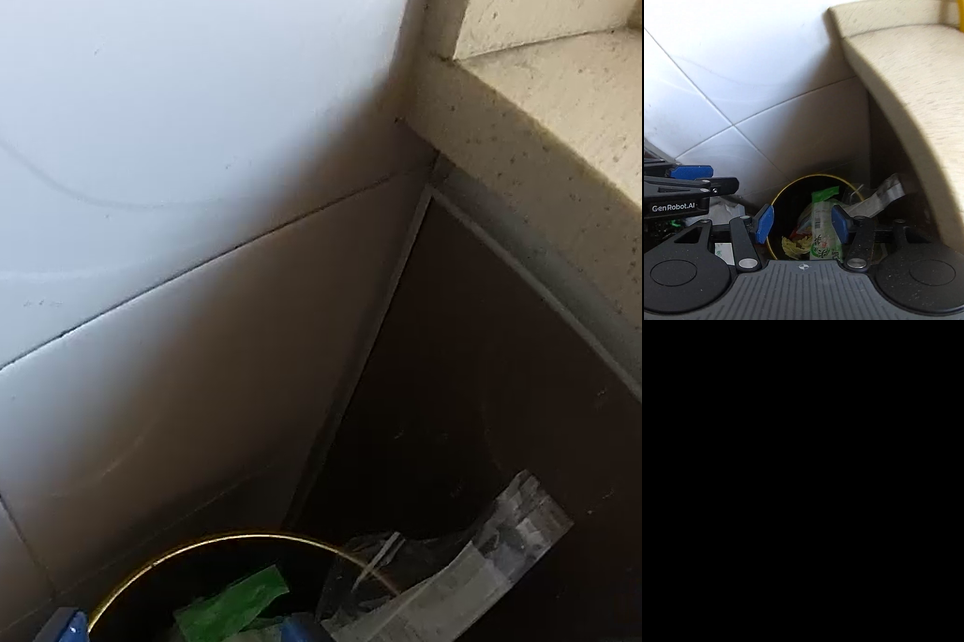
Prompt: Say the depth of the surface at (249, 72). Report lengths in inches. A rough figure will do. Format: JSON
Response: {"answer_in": 8}

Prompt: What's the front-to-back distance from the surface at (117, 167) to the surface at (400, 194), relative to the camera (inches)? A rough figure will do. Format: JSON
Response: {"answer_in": 5}

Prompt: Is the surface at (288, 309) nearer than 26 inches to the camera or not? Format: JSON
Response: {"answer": true}

